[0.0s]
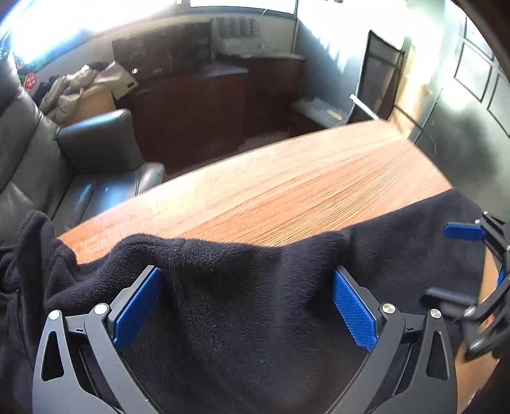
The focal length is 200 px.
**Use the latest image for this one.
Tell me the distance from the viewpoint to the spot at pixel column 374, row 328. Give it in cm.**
5.4 centimeters

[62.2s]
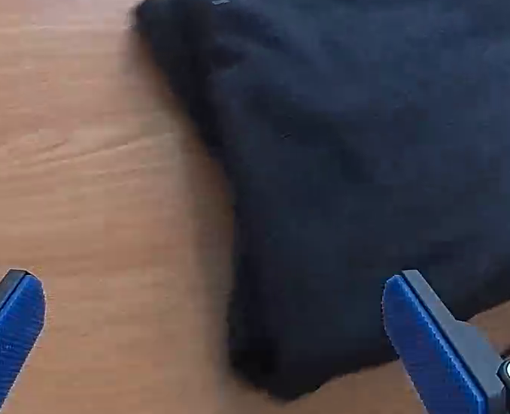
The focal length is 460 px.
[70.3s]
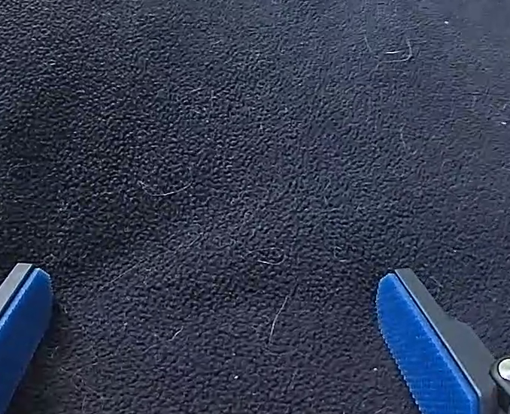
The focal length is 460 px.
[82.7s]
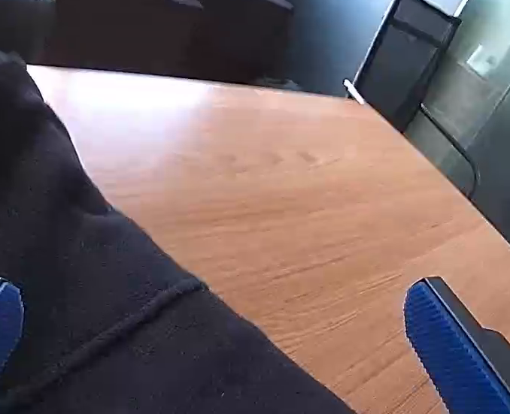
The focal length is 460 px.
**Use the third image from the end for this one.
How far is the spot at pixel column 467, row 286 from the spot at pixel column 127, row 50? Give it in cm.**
26.2 centimeters

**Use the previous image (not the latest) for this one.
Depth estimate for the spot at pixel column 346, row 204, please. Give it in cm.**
15.4 centimeters

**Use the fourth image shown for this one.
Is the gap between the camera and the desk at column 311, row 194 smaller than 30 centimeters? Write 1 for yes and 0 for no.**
0

